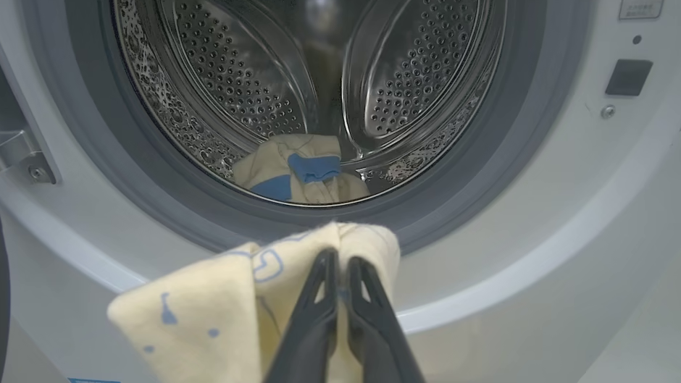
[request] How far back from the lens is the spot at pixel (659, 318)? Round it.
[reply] 64 centimeters
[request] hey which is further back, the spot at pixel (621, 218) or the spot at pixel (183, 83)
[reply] the spot at pixel (183, 83)
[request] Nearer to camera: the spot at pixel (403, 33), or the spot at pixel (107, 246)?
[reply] the spot at pixel (107, 246)
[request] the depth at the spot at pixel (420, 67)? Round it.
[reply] 59 centimeters
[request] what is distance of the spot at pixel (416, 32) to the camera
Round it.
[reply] 56 centimeters
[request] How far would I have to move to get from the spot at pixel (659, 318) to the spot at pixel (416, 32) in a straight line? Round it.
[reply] 69 centimeters
